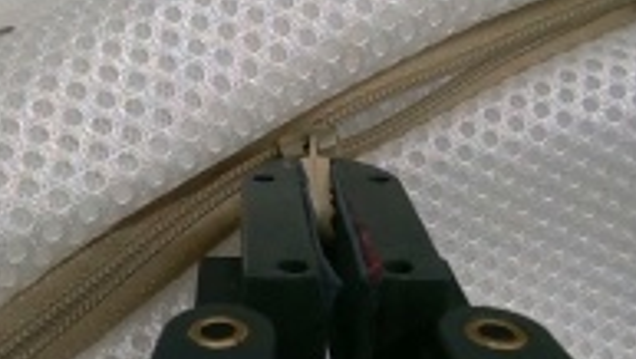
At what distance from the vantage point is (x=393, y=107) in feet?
0.394

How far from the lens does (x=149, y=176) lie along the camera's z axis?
0.322 ft

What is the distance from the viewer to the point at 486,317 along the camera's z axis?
0.243 ft

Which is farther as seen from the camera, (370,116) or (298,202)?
(370,116)

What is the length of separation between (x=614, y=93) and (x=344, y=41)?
44mm

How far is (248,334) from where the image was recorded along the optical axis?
69 millimetres

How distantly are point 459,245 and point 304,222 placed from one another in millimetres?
39

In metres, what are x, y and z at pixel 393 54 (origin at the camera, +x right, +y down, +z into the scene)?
(0.011, -0.019, 0.111)

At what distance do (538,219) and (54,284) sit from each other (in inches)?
3.02

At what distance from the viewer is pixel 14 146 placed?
0.309 ft

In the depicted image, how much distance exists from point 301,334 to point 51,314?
40mm

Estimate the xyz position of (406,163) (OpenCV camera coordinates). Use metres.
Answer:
(0.014, -0.003, 0.120)

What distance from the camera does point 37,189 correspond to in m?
0.094

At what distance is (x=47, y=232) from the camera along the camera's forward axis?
94 mm

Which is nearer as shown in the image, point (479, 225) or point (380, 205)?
point (380, 205)

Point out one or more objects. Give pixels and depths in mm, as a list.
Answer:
- tan zipper (90,271): 98 mm

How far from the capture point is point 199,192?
106mm
